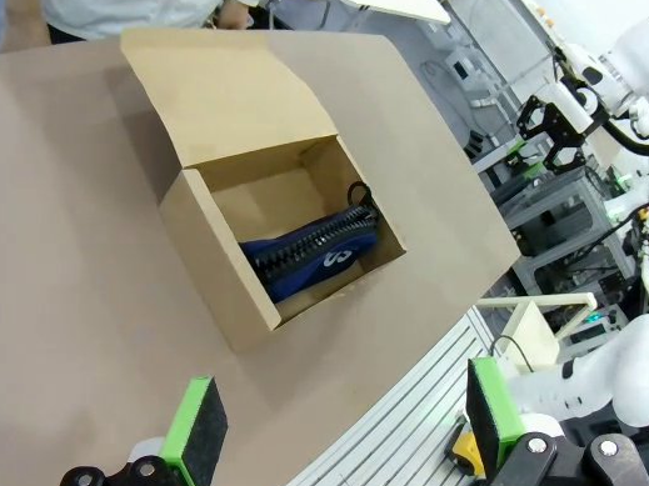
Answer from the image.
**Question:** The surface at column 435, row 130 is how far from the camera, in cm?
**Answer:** 92.7 cm

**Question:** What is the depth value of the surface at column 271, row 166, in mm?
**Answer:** 576 mm

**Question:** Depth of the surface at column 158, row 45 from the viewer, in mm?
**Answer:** 479 mm

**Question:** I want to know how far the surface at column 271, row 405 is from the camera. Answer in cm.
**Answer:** 47.1 cm

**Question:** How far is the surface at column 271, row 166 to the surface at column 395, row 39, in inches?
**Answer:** 107.7 in

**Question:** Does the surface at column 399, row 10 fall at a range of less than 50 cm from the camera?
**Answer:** no

